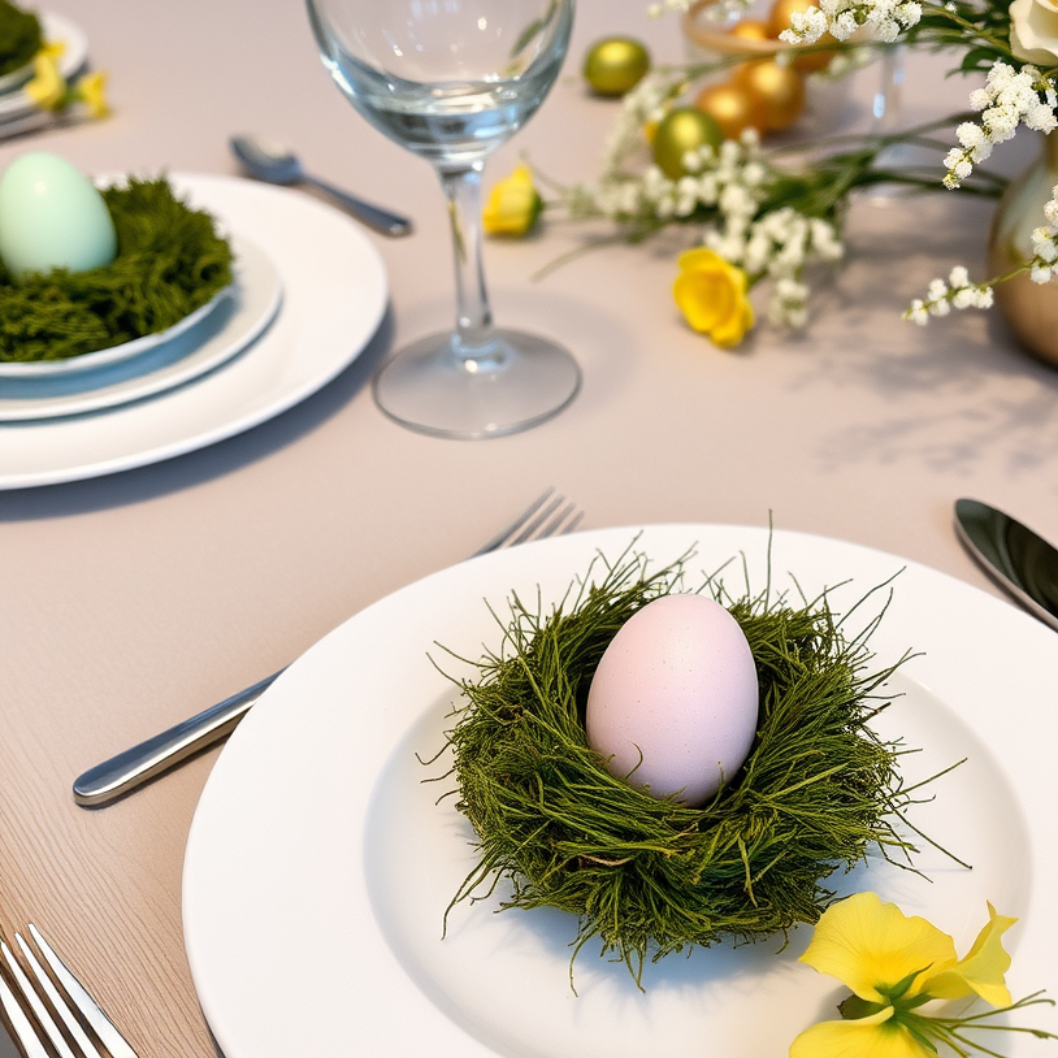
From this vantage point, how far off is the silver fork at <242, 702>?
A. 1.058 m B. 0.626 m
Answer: B
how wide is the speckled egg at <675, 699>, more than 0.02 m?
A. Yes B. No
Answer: A
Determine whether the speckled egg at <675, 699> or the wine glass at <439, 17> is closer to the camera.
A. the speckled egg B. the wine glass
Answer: A
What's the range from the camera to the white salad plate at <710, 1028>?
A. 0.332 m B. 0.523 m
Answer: B
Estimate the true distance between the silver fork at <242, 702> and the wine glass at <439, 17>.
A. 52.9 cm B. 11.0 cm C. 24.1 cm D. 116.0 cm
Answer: C
